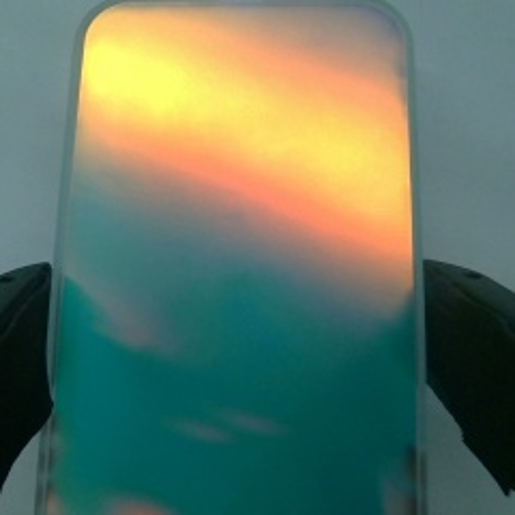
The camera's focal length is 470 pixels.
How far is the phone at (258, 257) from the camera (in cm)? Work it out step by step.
Actual size ≈ 6.6 cm
Opposite edges: (56, 257), (415, 257)
Size in pixels = 415 - 56 = 359 px
Depth = focal length * actual size / size in pixels = 470 * 6.6 / 359 = 8.6 cm
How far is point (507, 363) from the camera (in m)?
0.07
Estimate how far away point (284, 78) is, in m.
0.09
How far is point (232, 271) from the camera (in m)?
0.09
